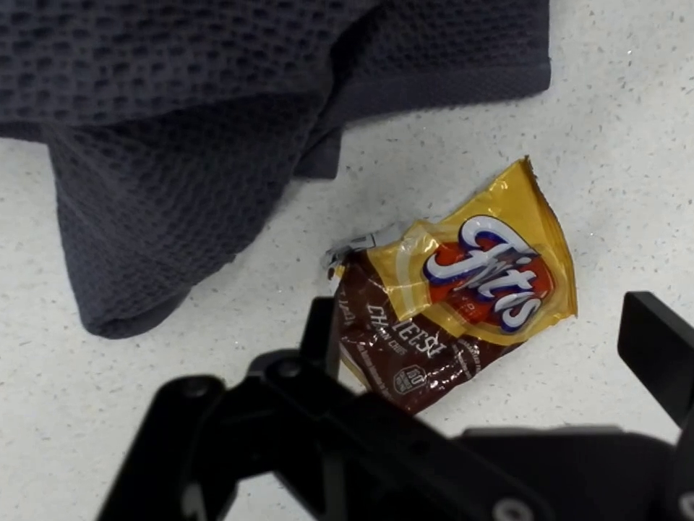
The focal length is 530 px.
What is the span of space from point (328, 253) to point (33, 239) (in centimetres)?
13.7

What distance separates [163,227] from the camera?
18.5 cm

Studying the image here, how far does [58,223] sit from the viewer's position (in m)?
0.229

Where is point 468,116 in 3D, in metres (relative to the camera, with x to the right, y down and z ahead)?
(0.058, -0.068, 0.249)

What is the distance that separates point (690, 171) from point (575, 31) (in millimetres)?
106

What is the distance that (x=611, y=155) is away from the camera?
26.5cm

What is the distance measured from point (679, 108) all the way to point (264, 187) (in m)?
0.211

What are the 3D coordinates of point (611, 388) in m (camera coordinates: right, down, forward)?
(0.177, 0.086, 0.345)

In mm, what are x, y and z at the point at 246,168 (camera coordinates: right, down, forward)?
(-35, -32, 189)

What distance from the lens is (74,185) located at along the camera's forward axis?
193mm

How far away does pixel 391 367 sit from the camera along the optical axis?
28.2 cm

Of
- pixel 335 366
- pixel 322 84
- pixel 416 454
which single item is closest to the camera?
pixel 416 454

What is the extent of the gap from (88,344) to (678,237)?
12.99 inches

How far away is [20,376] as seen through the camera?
0.293 meters

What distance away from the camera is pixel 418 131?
0.251 m

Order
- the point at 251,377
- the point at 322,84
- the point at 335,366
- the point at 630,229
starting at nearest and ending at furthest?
the point at 251,377, the point at 335,366, the point at 322,84, the point at 630,229

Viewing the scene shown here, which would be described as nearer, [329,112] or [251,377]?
[251,377]

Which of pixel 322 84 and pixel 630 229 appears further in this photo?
pixel 630 229

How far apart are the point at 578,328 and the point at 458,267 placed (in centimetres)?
11.9

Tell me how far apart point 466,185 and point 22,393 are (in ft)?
0.858

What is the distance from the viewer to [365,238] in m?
0.268

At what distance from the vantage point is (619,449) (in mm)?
90

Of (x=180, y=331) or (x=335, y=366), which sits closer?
(x=335, y=366)
